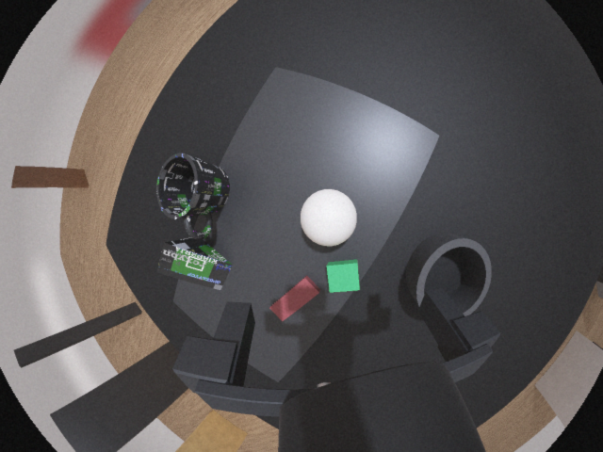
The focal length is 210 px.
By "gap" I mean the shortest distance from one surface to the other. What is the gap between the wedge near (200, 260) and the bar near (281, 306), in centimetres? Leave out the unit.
7.6

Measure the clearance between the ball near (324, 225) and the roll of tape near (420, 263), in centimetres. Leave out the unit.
7.6

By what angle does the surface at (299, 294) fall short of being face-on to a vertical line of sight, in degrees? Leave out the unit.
0

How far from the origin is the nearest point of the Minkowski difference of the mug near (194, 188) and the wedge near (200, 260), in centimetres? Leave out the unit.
2.2

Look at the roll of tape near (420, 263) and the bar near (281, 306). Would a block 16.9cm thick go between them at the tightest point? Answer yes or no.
No.

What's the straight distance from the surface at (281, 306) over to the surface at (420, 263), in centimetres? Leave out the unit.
17.2

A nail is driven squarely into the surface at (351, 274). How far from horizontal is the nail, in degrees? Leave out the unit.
90

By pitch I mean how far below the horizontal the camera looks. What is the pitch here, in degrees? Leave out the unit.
75

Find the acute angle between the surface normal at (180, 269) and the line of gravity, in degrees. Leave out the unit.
44

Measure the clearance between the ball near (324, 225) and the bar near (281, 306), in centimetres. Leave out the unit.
5.1

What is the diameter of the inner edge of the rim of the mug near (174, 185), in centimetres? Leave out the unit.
6.8

